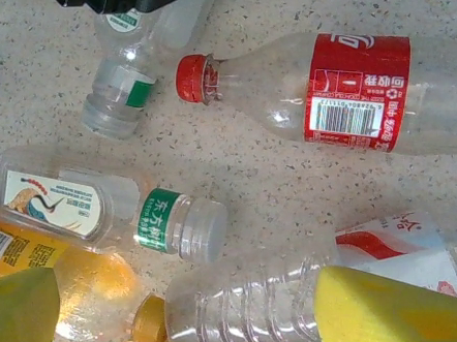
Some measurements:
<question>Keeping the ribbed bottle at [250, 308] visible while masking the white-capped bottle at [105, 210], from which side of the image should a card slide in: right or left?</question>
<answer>left</answer>
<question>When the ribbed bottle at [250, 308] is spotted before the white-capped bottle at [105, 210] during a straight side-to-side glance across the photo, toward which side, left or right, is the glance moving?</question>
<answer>left</answer>
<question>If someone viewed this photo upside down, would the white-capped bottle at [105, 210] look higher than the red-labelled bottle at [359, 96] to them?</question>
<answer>yes</answer>
